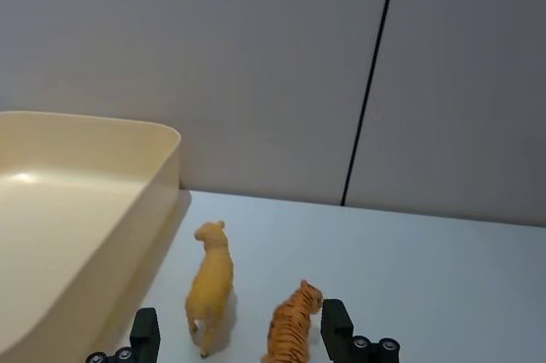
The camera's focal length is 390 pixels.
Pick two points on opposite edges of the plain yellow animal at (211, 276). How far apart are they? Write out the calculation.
Actual size ≈ 10.1 cm
Edge pixels: (200, 355), (220, 221)
Size in pixels = √((220 - 200)² + (355 - 221)²) = 135 px
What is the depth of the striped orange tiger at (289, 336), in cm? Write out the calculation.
Actual size ≈ 2.5 cm
Edge pixels: (268, 333), (308, 340)
Size in pixels = √((308 - 268)² + (340 - 333)²) = 41 px
Distance = focal length × actual size / size in pixels = 390 × 2.5 / 41 = 23.8 cm
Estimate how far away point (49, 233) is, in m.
0.388
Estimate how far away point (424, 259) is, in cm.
37.9
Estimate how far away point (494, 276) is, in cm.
36.0
